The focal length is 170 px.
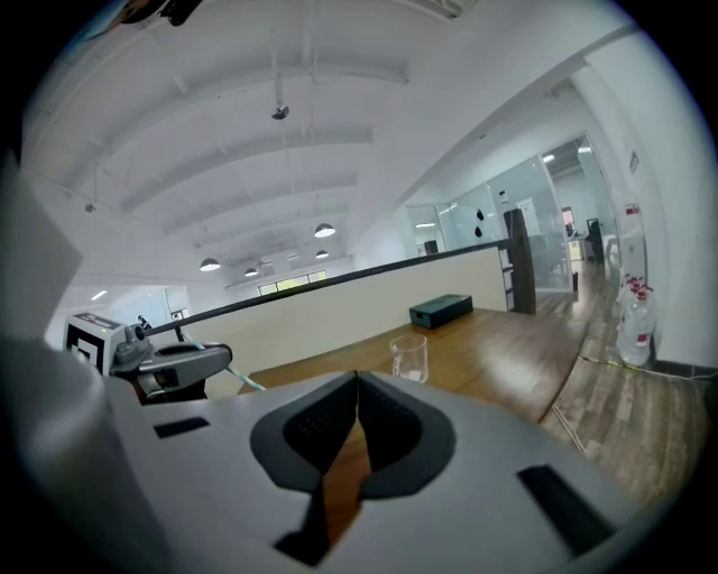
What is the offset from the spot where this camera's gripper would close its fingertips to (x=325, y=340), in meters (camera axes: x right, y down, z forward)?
(-0.138, 0.158, 0.555)

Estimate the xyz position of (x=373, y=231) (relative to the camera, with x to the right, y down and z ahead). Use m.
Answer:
(0.309, -1.538, 4.415)

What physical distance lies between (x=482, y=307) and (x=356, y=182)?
416.7 cm

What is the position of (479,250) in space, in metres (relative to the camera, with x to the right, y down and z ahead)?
(0.704, -0.226, 0.877)

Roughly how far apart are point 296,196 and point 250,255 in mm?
2734

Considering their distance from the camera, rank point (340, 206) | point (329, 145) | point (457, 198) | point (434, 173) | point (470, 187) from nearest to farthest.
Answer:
point (434, 173), point (329, 145), point (470, 187), point (457, 198), point (340, 206)

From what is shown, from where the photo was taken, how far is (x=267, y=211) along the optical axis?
145.40 inches

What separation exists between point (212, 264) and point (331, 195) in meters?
3.33

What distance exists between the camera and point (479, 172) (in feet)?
8.72

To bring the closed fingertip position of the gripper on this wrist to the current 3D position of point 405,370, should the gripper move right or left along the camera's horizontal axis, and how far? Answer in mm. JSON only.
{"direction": "right", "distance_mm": 99}

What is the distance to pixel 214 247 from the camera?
393.4cm

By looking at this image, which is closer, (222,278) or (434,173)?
(434,173)

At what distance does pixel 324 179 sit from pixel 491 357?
4252mm

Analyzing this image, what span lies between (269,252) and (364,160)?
4097 mm

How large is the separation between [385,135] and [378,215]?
1625mm

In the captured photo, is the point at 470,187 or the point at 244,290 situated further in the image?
the point at 244,290

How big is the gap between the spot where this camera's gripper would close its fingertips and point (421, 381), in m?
0.30

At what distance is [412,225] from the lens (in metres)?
3.61

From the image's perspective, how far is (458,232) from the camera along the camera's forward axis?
383.4 cm

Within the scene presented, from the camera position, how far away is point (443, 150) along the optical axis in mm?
1504

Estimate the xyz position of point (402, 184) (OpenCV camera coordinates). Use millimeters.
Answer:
(652, -1674, 2427)

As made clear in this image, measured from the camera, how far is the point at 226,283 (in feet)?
16.16

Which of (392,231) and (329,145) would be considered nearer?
(329,145)

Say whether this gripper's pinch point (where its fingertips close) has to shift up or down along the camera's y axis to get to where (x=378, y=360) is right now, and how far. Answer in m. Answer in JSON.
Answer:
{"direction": "down", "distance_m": 0.171}

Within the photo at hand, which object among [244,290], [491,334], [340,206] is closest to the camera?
[491,334]

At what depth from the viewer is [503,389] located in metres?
0.23

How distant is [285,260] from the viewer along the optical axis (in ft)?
17.64
